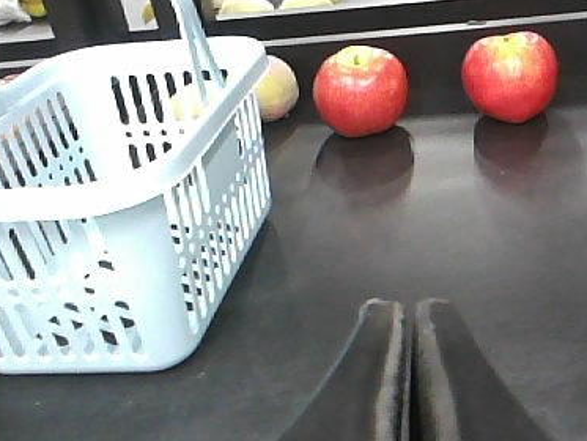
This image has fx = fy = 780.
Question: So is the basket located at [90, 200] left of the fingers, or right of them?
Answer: Left

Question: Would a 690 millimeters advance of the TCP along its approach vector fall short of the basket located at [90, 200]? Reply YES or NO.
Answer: NO

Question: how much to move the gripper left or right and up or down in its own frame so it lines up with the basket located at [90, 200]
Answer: Left: 168 millimeters, down: 99 millimeters

